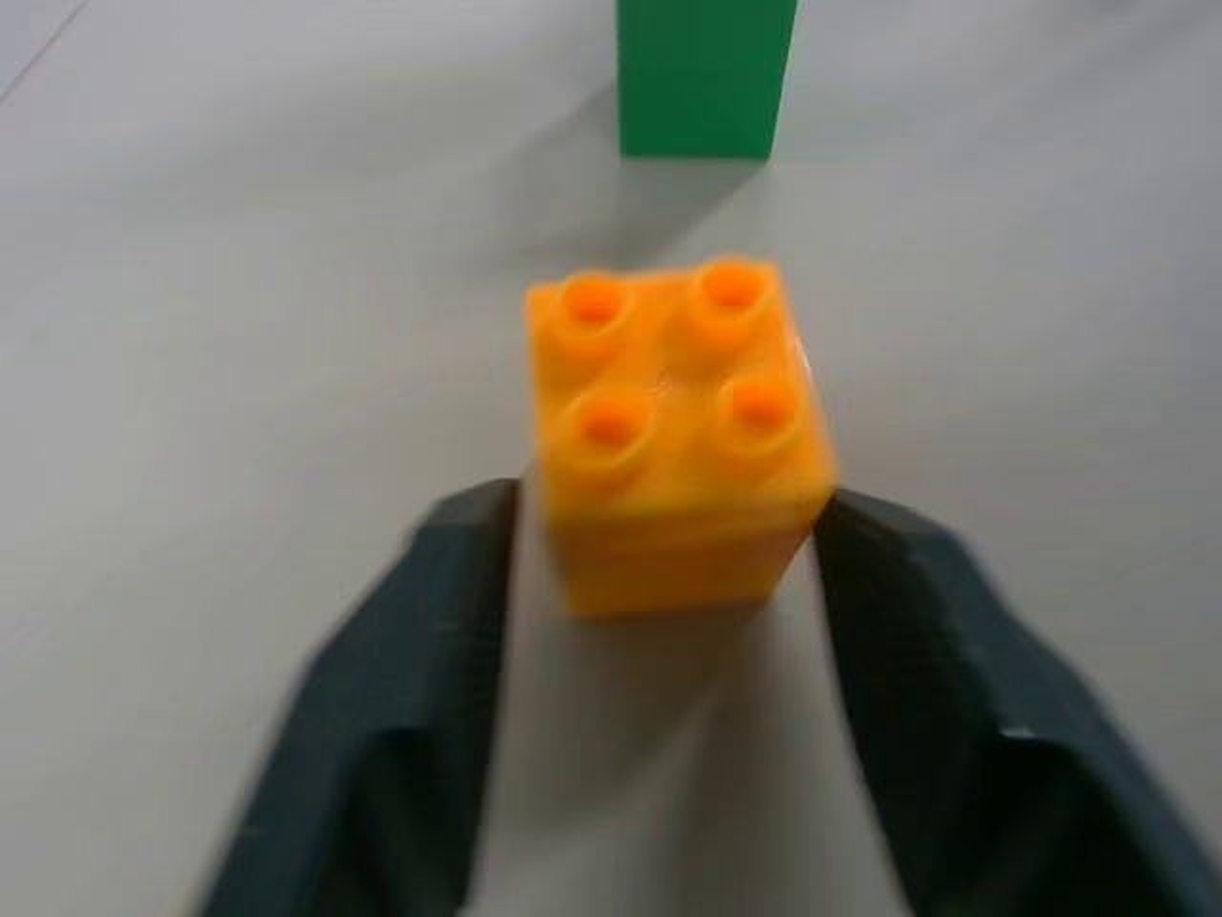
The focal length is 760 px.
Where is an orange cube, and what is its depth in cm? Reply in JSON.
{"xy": [690, 467], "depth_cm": 8.3}
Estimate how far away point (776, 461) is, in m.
0.080
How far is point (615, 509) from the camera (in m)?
0.081
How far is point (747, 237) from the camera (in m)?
0.140
